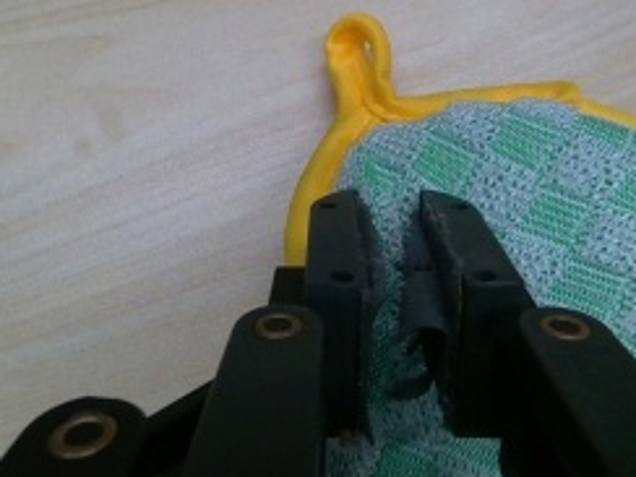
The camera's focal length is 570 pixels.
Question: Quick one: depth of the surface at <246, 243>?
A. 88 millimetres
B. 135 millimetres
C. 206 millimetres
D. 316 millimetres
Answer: B.

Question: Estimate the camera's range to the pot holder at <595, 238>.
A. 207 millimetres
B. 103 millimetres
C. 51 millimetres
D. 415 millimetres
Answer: B.

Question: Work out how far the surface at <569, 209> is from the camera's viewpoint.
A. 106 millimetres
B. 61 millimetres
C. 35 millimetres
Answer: A.

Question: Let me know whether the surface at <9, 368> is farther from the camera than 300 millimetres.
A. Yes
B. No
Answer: B.

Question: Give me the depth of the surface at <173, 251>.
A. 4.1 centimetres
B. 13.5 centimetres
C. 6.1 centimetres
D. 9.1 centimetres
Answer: B.

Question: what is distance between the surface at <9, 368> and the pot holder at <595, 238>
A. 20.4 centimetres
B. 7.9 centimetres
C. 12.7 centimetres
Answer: C.

